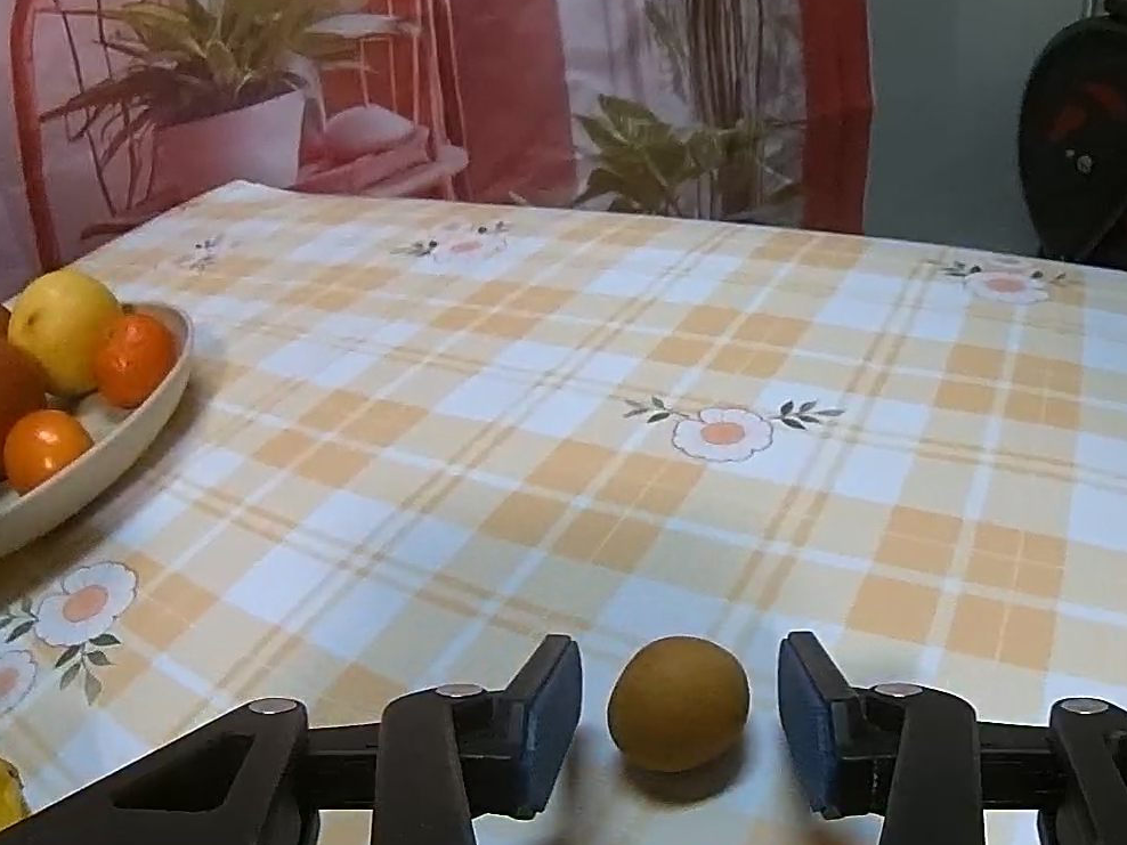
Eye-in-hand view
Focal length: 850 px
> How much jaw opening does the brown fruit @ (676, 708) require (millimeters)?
My estimate is 26 millimeters.
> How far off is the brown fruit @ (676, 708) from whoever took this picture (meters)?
It's roughly 0.151 meters from the lens.
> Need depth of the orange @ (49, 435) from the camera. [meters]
The orange @ (49, 435) sits about 0.237 meters away.
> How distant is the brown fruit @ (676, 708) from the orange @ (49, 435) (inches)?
Estimated: 9.5 inches.
